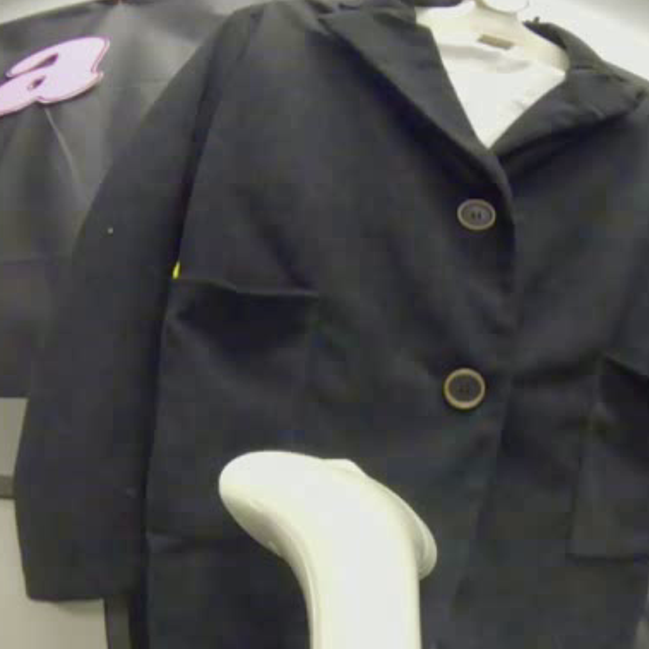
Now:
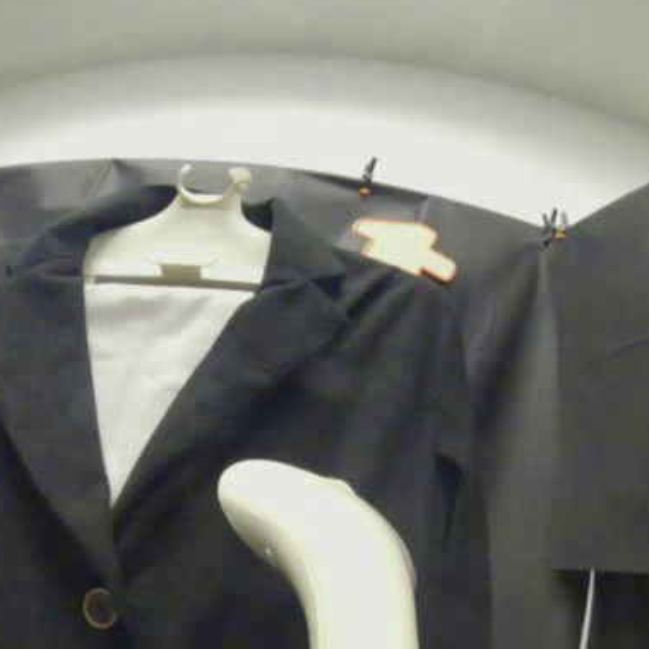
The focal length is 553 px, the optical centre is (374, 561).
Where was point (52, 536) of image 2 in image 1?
[437, 163]
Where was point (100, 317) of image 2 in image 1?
[446, 50]
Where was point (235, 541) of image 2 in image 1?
[576, 205]
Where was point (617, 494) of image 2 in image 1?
out of view
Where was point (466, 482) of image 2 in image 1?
out of view
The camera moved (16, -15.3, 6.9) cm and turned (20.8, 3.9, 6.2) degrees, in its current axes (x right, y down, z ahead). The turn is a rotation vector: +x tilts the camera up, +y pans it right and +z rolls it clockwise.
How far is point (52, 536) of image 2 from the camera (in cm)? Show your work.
Same point in image 1: (437, 163)
Lens distortion: too large to triangulate
Depth ≈ 24.9 cm
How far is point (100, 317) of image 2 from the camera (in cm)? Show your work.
Same point in image 1: (446, 50)
Lens distortion: too large to triangulate
Depth ≈ 27.7 cm
